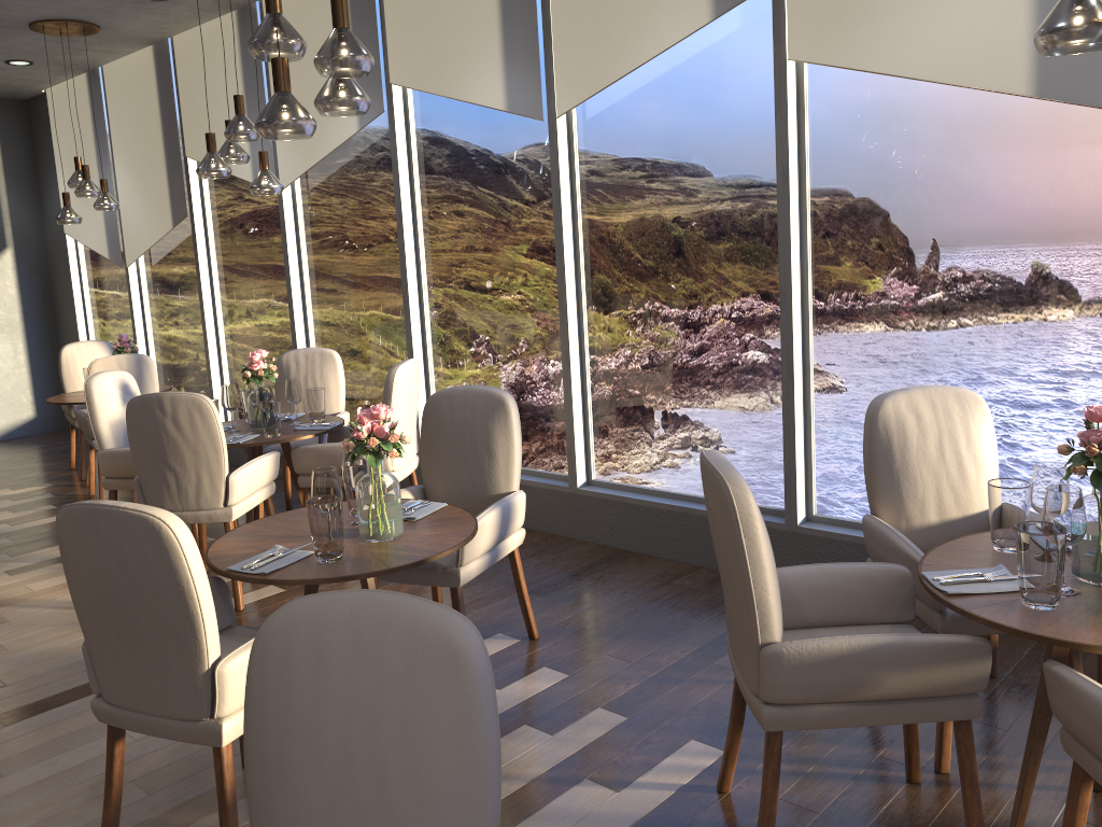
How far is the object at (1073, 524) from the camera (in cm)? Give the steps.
Edge pixels: (1061, 479), (1073, 596)
Real span ~ 26.8 cm
Apparent span = sqrt((1073 - 1061)**2 + (596 - 479)**2) = 118 px
Focal length ~ 950 px
Distance from the camera = focal length * real span / apparent span = 950 * 26.8 / 118 = 215.8 cm
